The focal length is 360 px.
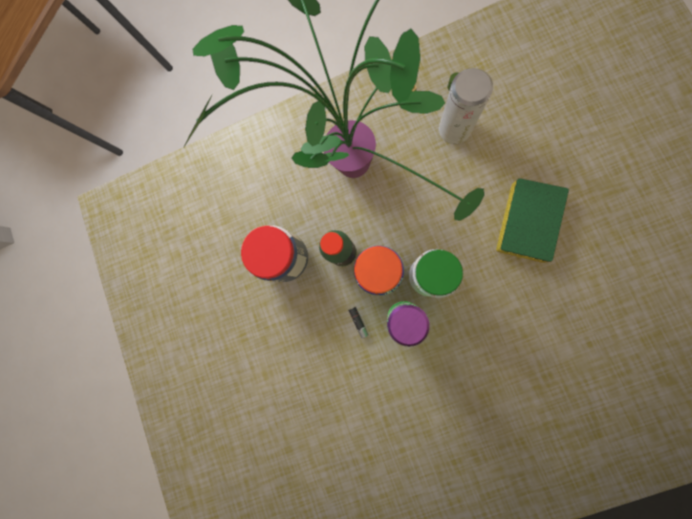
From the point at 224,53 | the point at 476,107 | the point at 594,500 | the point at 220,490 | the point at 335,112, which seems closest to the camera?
the point at 224,53

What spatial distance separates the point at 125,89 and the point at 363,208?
4.340ft

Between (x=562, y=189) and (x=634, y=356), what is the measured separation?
0.27 meters

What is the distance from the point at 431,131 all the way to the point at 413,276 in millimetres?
273

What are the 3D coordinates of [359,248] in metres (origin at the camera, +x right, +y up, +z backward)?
(0.023, 0.020, -0.609)

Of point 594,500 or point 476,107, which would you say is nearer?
point 476,107

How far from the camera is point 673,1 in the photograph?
58.3cm

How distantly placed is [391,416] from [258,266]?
0.32m

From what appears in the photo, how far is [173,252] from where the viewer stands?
2.126 feet

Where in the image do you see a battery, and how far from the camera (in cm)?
(358,322), 58.5 cm

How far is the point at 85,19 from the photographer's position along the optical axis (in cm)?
135.4

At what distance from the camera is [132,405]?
50.30 inches

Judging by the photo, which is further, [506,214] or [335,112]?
[506,214]

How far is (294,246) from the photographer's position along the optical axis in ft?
1.76

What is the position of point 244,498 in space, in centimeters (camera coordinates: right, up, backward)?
(-16.6, -38.9, -59.7)

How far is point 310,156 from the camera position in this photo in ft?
1.58

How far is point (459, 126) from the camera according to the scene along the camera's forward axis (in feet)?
1.76

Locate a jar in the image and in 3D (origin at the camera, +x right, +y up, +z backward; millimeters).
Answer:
[378,270], at (45, -15, -497)

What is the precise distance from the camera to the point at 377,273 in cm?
49.7
